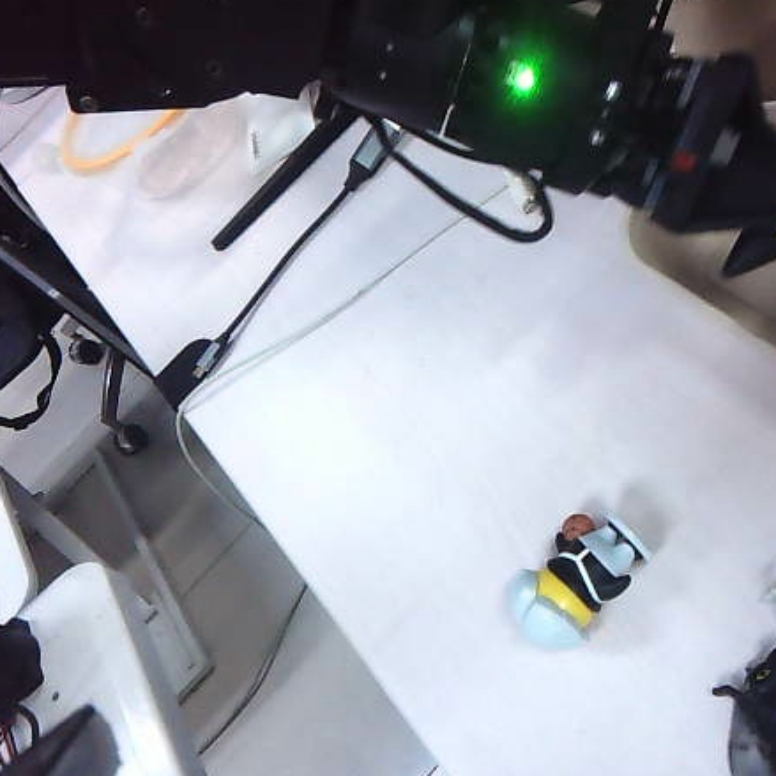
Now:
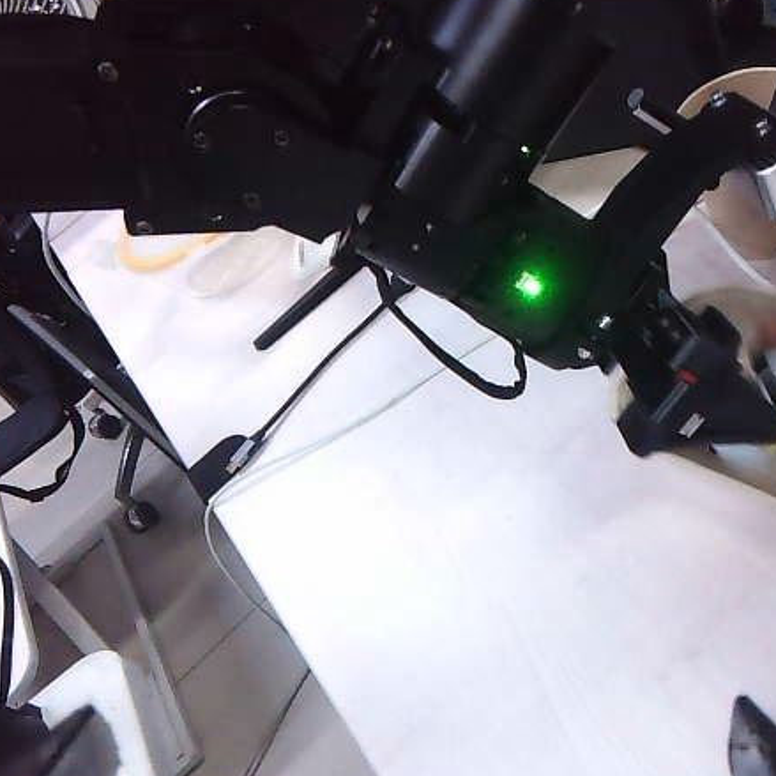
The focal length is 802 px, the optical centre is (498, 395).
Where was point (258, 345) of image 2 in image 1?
[217, 245]
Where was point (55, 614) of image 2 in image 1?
[55, 540]
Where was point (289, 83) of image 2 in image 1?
moved
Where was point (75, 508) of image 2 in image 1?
[63, 435]
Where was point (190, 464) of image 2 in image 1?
[156, 371]
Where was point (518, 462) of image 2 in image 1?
[492, 345]
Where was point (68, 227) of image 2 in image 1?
[13, 137]
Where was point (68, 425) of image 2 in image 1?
[43, 350]
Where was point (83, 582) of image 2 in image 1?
[80, 507]
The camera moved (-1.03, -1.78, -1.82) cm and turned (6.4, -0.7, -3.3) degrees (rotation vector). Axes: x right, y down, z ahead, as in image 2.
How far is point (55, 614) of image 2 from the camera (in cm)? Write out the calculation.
Match in image 1: (55, 540)
Lens distortion: small
Corrected for the turn = (55, 540) rotated by (-6.4, 0.7, 3.3) degrees = (46, 607)
Parallax in x = 46 - 55 = -9 px, too small to triangulate
Depth ≈ 151.4 cm
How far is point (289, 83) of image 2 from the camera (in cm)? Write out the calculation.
Match in image 1: it moved, so can't triangulate
Depth ≈ 23.6 cm
